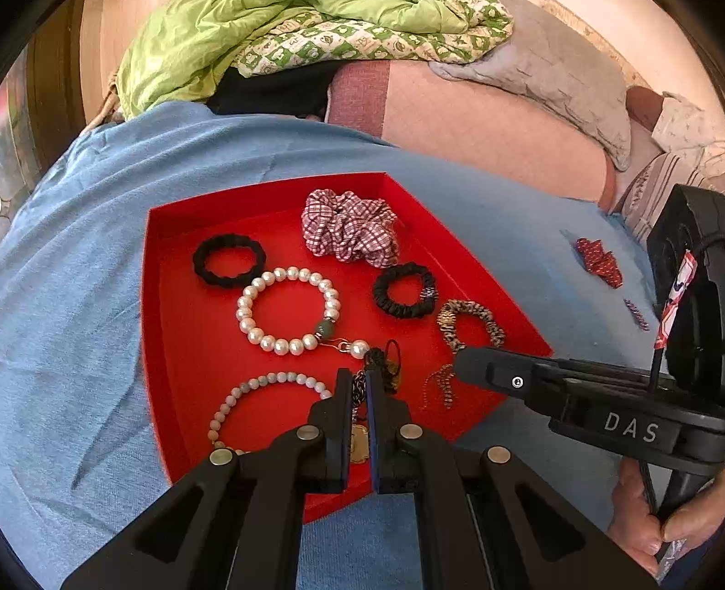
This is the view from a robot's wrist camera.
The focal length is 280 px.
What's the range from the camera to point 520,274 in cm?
27.2 cm
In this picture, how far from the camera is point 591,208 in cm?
52.9 cm
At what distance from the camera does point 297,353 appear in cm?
16.0 cm
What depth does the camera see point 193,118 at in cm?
35.1 cm
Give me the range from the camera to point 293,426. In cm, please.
13.7 cm
